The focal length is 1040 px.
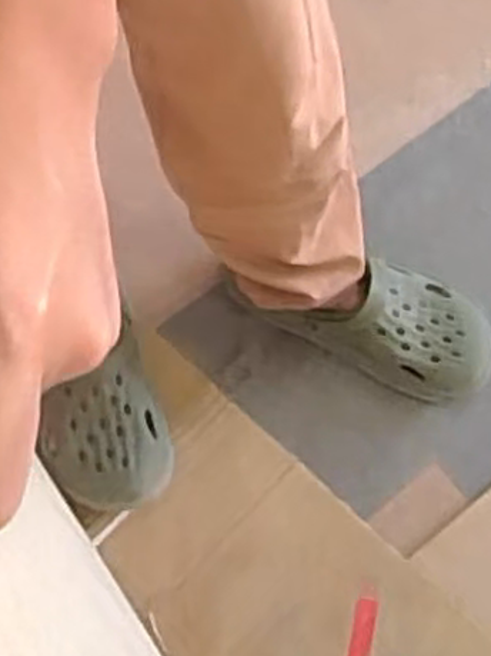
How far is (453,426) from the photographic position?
3.318 ft

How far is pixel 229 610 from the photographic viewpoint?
37.59 inches

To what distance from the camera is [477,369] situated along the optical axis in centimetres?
100.7

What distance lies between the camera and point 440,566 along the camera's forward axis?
0.950 meters

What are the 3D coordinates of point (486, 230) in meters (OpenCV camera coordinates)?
(0.261, -0.105, 1.105)

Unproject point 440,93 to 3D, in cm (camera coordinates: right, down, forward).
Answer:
(22.4, -26.9, 116.8)

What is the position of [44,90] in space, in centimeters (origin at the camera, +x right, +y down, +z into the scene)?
(-5.1, -6.1, 26.7)

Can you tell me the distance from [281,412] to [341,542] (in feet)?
0.452

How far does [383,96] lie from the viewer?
1171mm

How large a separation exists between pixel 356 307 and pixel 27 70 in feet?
2.446

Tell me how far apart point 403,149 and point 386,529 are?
16.61 inches

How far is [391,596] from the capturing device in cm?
94.3

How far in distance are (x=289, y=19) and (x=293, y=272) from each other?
336 mm

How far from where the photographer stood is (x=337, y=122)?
794 mm

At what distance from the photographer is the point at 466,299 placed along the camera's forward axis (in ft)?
3.398

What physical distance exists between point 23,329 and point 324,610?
77.3 centimetres

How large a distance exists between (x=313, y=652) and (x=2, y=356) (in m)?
0.770

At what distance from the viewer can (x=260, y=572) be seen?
96.9 cm
